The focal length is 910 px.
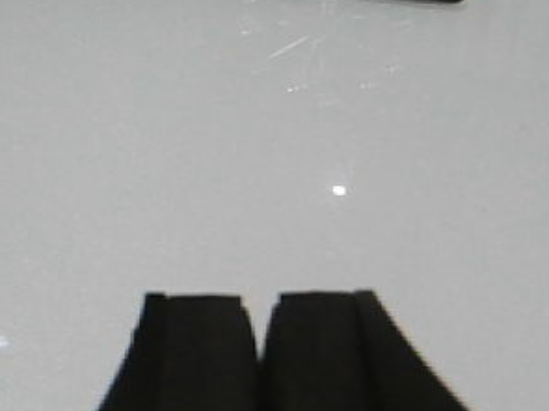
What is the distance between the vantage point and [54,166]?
417 mm

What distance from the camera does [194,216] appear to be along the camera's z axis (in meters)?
0.397

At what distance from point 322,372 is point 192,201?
0.306 m

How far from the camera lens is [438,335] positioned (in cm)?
35.4

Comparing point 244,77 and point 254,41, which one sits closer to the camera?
point 244,77

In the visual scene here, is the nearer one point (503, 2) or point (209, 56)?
point (209, 56)

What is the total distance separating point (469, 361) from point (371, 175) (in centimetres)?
11.6

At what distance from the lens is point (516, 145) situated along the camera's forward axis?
46.6 centimetres

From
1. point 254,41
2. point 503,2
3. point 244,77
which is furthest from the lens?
point 503,2

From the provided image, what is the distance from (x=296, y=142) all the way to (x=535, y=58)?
0.597 ft

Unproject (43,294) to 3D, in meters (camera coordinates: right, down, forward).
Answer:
(-0.088, 0.034, 0.351)

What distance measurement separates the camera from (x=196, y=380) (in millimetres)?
99

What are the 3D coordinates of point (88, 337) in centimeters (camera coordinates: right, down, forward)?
(-6.7, 4.7, 33.6)

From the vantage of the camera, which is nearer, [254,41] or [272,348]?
[272,348]

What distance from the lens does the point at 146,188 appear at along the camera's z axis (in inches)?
16.10

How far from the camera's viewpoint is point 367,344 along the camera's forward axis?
105 mm

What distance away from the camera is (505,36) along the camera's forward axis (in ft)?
1.866

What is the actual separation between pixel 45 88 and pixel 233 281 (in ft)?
0.564

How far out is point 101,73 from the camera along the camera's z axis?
19.20 inches

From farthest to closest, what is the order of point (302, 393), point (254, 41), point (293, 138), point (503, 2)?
1. point (503, 2)
2. point (254, 41)
3. point (293, 138)
4. point (302, 393)

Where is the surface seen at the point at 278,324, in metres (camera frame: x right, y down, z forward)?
(0.000, 0.014, 0.112)

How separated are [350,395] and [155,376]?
0.068 feet

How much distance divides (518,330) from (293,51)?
230 millimetres
